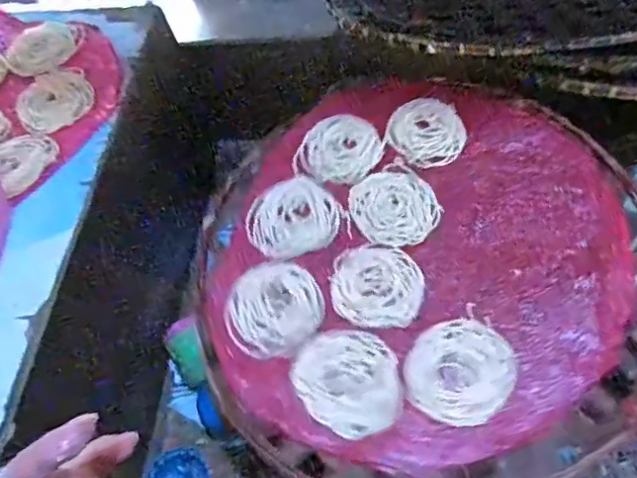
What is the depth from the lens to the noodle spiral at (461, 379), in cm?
41.5
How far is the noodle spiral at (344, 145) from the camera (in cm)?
53.8
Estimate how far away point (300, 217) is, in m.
0.494
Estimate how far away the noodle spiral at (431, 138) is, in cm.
54.0
